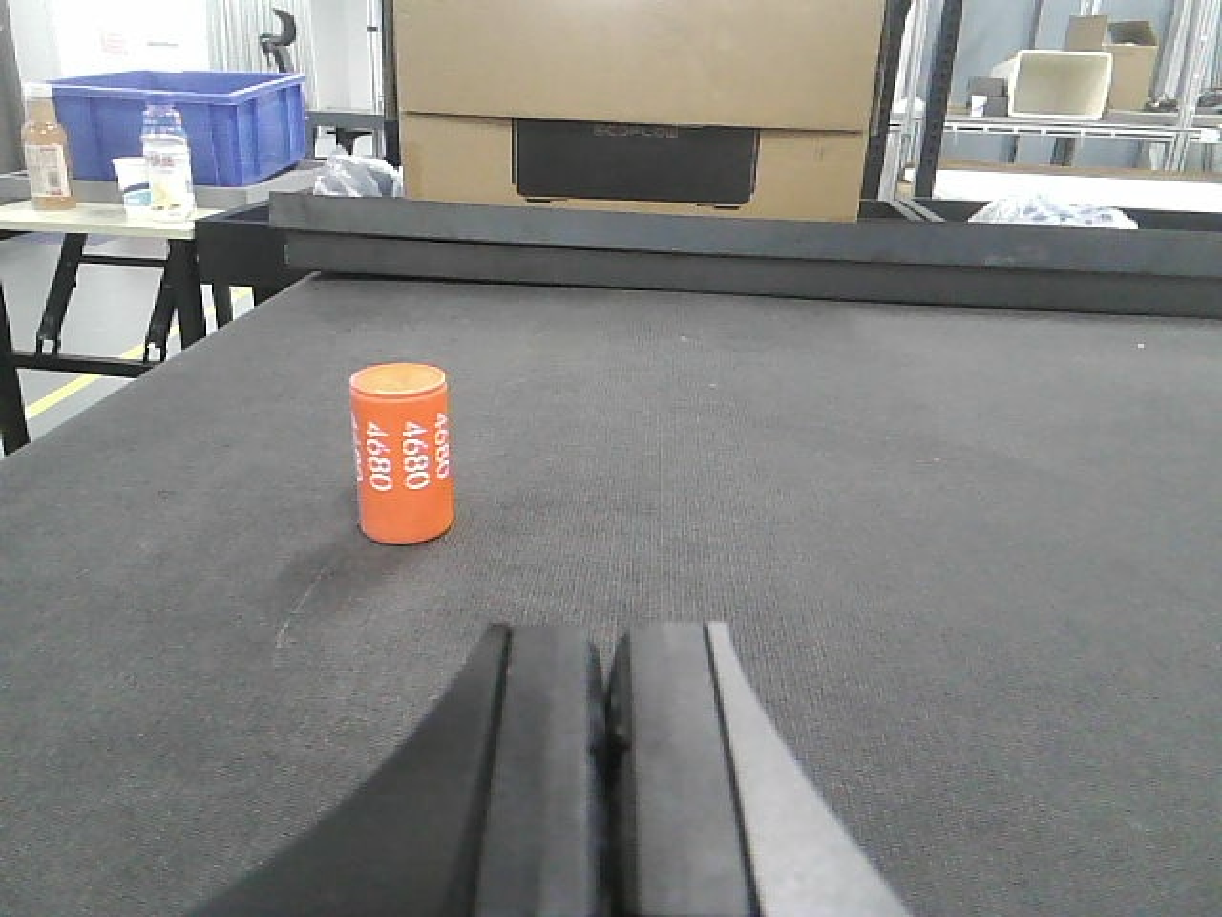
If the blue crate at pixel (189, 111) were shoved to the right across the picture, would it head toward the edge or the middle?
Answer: The middle
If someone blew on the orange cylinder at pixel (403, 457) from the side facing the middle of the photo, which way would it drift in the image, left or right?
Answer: Left
